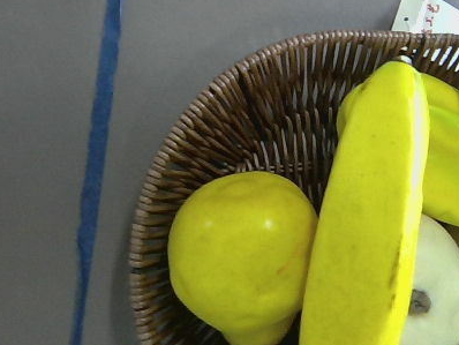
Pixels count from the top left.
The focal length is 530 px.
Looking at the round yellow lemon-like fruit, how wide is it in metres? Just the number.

0.060

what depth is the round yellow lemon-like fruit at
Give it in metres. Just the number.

0.219

